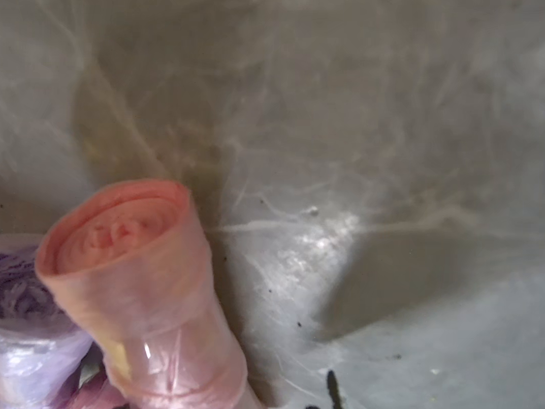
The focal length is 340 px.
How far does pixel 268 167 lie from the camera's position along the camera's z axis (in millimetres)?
80

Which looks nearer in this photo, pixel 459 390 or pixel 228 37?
pixel 228 37

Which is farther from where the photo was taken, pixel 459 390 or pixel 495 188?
pixel 459 390

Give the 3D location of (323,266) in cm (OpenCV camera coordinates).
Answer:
(1.2, 1.5, 9.2)

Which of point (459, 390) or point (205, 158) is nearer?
point (205, 158)

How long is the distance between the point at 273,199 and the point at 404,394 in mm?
74

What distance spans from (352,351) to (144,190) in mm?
75

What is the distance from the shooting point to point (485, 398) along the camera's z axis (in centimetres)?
10.6

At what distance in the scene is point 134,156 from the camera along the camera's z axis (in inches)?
3.32

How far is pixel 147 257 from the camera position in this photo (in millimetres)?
63

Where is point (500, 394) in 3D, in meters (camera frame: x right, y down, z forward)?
(0.060, 0.049, 0.103)

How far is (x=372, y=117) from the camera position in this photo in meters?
0.071

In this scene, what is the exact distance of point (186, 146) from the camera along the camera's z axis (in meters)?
0.080

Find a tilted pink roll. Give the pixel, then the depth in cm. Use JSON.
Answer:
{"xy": [184, 347], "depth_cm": 7.6}

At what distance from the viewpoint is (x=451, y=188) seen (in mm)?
76

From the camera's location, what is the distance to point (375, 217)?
3.23 inches

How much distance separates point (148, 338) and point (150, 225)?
23mm
